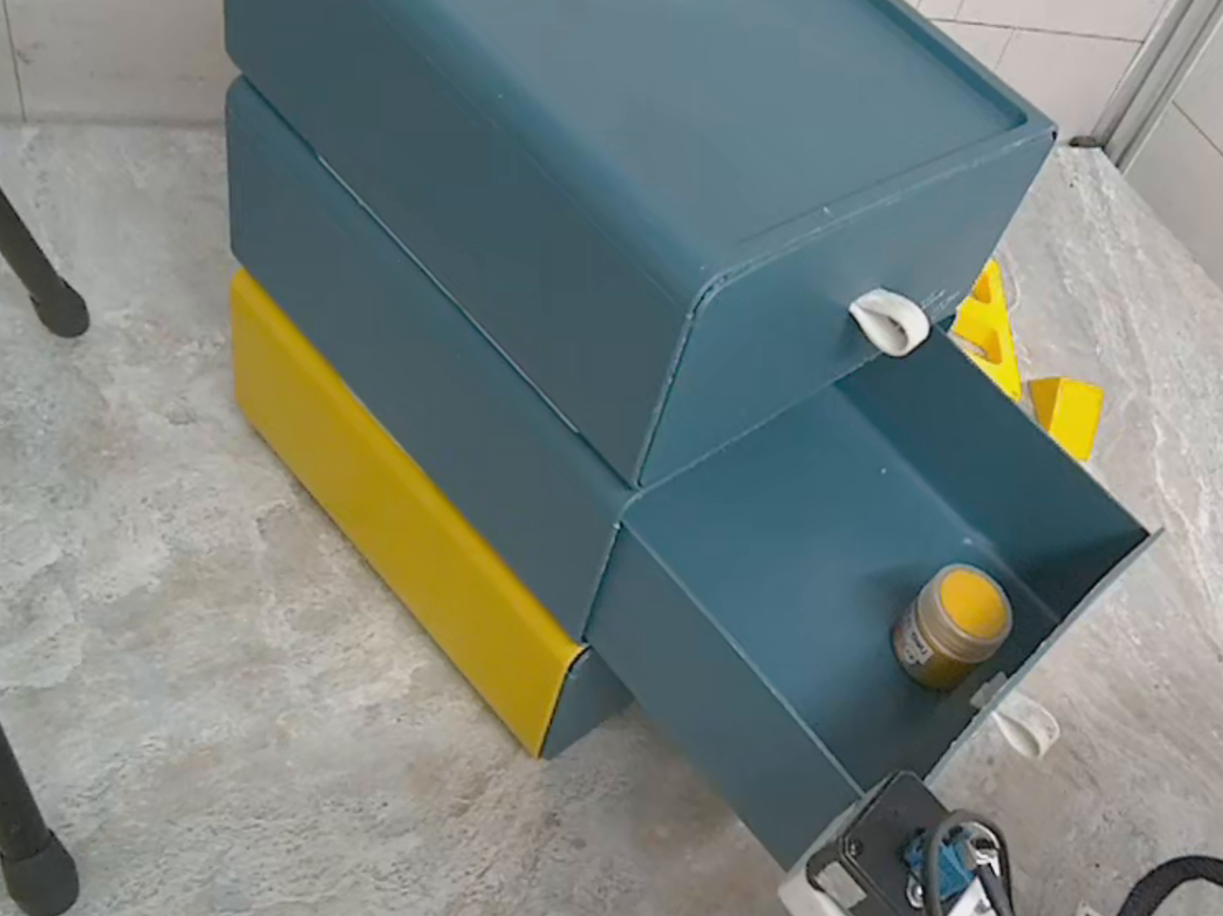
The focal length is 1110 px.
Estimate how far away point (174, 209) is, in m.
0.512
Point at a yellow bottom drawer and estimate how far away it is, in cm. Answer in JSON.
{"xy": [405, 515], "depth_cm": 40.3}
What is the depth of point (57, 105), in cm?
53.2
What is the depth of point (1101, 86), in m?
0.844
